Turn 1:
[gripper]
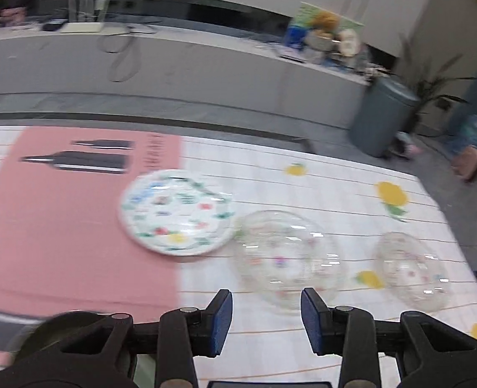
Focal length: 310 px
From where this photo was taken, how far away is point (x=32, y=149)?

approximately 415 millimeters

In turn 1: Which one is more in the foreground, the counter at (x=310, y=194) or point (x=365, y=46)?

the counter at (x=310, y=194)

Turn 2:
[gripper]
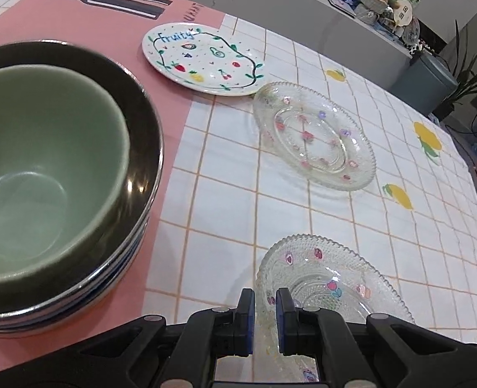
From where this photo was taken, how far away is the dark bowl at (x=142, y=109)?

approximately 122 millimeters

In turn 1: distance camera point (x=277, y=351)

approximately 288 millimeters

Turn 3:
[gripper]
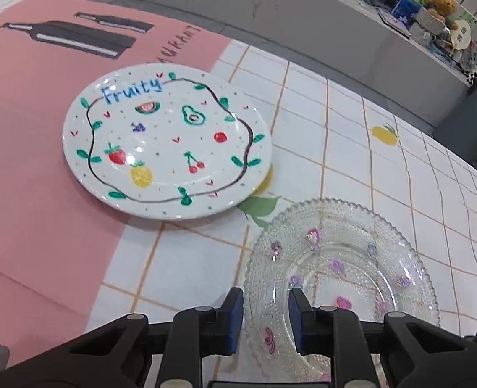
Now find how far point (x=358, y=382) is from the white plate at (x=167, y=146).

approximately 181 millimeters

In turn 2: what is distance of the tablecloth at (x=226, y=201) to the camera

approximately 233 millimeters

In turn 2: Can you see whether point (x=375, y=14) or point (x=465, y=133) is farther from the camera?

point (x=465, y=133)

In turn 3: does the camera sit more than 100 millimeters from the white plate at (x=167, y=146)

yes

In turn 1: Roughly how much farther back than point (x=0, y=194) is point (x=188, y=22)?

approximately 1129 millimeters

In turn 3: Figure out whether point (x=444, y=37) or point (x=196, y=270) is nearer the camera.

point (x=196, y=270)

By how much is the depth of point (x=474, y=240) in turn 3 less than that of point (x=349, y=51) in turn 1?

1261 millimeters

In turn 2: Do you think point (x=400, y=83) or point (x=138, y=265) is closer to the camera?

point (x=138, y=265)

